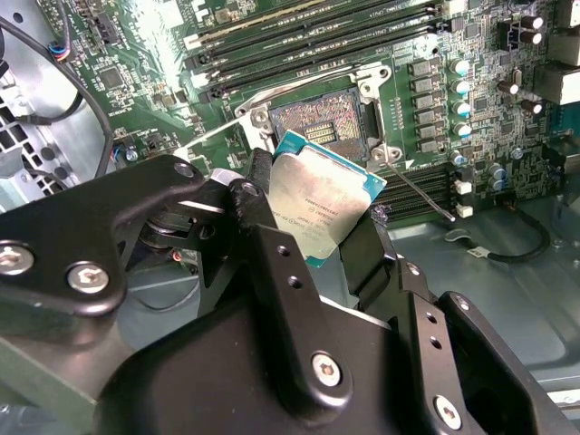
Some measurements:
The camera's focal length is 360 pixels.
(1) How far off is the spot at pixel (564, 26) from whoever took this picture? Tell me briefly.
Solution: Roughly 19.7 cm from the viewpoint.
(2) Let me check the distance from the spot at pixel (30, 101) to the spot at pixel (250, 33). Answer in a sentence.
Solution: I get 16.8 cm.
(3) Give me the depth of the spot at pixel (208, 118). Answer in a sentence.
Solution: It's 24.3 cm away.
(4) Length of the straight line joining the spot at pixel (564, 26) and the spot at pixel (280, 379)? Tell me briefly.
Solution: Estimated: 24.5 cm.
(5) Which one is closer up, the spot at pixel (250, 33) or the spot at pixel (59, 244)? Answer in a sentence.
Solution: Pretty sure it's the spot at pixel (59, 244).
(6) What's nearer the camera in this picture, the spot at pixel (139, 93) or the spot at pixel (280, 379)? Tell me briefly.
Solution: The spot at pixel (280, 379).
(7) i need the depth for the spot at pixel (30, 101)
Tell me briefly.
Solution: 25.2 cm or so.
